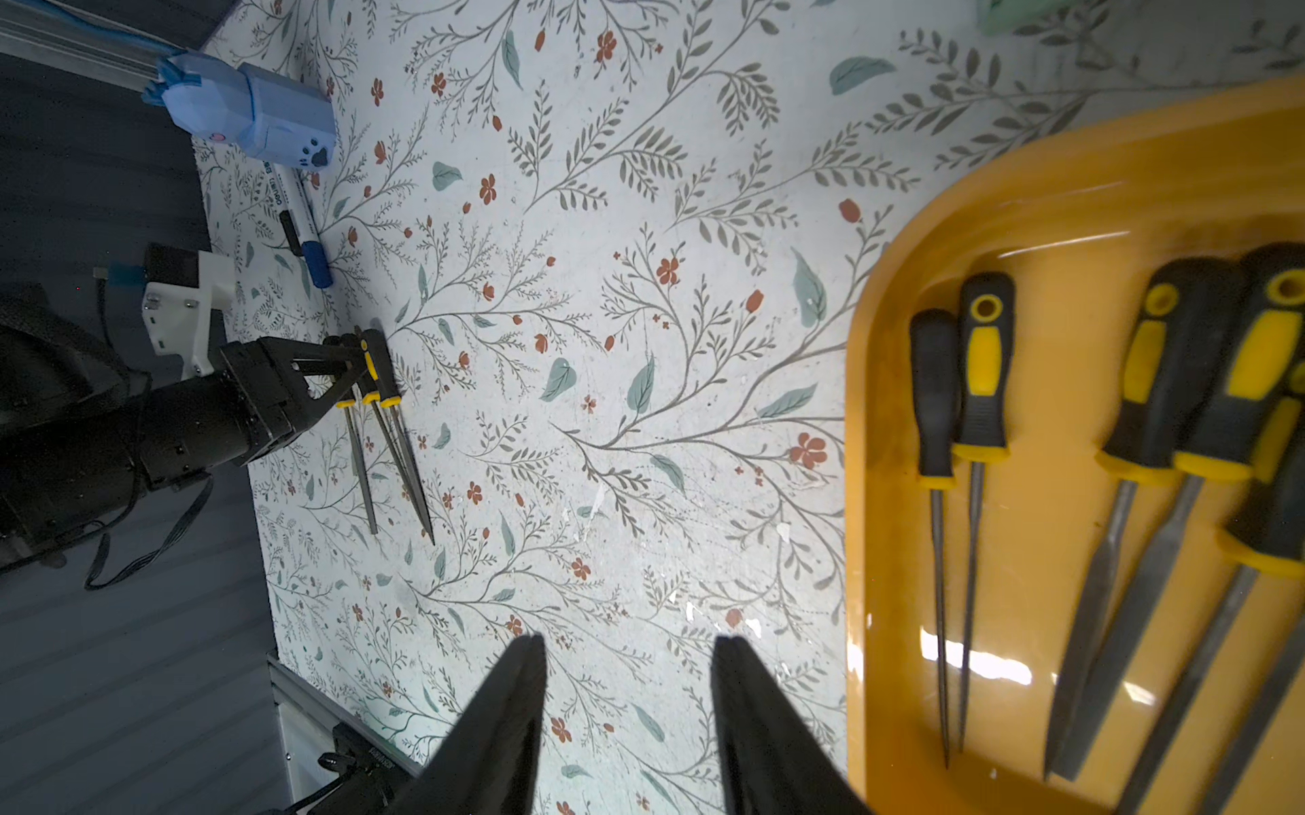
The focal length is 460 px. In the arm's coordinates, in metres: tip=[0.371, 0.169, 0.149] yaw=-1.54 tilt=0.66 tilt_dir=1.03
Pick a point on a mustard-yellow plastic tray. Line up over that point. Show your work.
Mustard-yellow plastic tray: at (1130, 193)
Where the gripper would land: (802, 482)
Gap right in the picture ≈ 0.092 m
Gap up in the picture ≈ 0.102 m
Picture right, in the arm's axes = (cos(yaw), sin(yaw)) = (cos(-1.54), sin(-1.54)) = (0.031, -1.000)
Picture up, in the arm's axes = (-sin(yaw), cos(yaw)) = (1.000, 0.031)
Move = gap right × picture right + gap up × picture up = 0.092 × (0.031, -1.000) + 0.102 × (1.000, 0.031) = (0.105, -0.089) m
Target = tip + move = (0.371, 0.169) + (0.105, -0.089) = (0.476, 0.080) m
Length of the move = √(0.105² + (-0.089)²) = 0.138 m
Already lined up (within 0.02 m)? 0.138 ≥ 0.02, so no
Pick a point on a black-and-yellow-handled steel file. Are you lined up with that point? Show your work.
Black-and-yellow-handled steel file: at (981, 448)
Where the gripper would land: (802, 482)
Gap right in the picture ≈ 0.064 m
Gap up in the picture ≈ 0.026 m
Picture right, in the arm's axes = (cos(yaw), sin(yaw)) = (cos(-1.54), sin(-1.54)) = (0.031, -1.000)
Picture up, in the arm's axes = (-sin(yaw), cos(yaw)) = (1.000, 0.031)
Move = gap right × picture right + gap up × picture up = 0.064 × (0.031, -1.000) + 0.026 × (1.000, 0.031) = (0.028, -0.063) m
Target = tip + move = (0.371, 0.169) + (0.028, -0.063) = (0.399, 0.106) m
Length of the move = √(0.028² + (-0.063)²) = 0.069 m
Lined up (within 0.02 m)? 0.069 ≥ 0.02, so no
